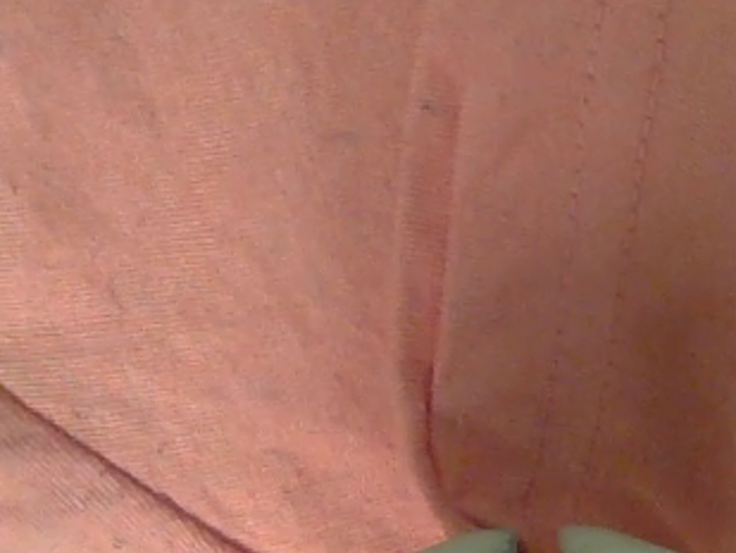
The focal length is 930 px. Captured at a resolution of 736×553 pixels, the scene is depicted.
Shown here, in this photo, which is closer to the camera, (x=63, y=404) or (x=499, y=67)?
(x=499, y=67)

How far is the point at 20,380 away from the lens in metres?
0.119

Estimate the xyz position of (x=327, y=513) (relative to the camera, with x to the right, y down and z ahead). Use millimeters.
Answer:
(-4, 28, 115)

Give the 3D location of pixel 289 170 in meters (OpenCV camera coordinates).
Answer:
(-0.009, -0.012, 0.108)

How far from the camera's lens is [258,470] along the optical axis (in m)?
0.115

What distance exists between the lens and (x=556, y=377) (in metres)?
0.101

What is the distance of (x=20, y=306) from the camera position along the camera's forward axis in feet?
0.382

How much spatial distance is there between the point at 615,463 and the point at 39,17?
82mm

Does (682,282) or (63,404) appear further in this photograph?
(63,404)

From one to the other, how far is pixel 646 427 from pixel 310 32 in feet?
0.189

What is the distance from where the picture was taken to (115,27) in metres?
0.110

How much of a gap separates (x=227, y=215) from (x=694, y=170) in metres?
0.053

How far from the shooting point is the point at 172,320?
4.51 inches

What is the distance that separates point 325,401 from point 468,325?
0.069 feet

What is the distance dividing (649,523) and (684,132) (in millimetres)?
44

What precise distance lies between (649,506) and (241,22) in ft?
0.233

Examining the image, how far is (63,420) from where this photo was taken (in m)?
0.119

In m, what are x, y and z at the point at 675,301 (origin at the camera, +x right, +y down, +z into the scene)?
(0.033, 0.003, 0.098)

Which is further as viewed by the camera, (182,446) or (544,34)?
(182,446)

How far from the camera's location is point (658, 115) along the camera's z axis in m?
0.093

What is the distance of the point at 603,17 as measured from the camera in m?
0.092
